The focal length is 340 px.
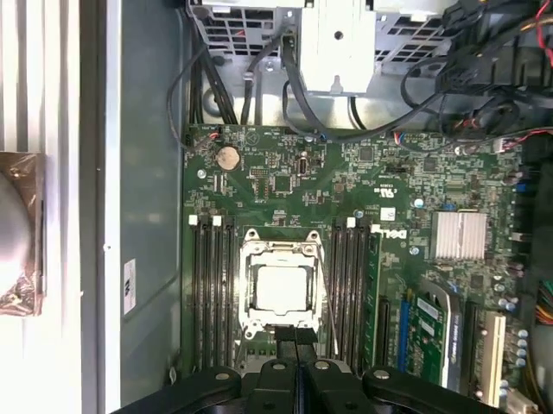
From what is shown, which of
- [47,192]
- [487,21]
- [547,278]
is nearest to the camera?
[487,21]

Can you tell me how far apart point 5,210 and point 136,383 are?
0.207 m

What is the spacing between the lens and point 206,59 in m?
0.302

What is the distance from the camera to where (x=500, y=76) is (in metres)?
0.232

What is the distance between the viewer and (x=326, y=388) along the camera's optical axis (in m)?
0.099

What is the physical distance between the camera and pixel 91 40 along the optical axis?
154mm

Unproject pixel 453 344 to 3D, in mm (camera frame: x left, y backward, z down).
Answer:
(-130, -249, 98)

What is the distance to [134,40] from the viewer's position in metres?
0.187

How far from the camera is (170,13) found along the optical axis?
0.258 m

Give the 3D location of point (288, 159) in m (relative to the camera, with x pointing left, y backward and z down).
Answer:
(-0.011, -0.309, -0.046)

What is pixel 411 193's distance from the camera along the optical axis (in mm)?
312

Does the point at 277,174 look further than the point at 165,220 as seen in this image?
Yes

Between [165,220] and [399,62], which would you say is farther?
[399,62]

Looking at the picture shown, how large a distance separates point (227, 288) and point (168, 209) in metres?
0.092

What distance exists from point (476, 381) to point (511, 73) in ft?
0.897

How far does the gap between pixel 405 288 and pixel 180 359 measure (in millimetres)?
221

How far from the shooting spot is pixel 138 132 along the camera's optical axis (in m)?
0.205

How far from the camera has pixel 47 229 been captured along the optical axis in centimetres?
33.4

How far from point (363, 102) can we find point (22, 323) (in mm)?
402

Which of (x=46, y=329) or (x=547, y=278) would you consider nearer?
(x=547, y=278)

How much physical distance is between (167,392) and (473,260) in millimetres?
309

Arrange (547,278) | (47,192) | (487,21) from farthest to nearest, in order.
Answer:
(47,192) > (547,278) > (487,21)

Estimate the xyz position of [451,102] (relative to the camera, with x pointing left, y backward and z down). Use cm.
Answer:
(-15.8, -30.7, -9.9)
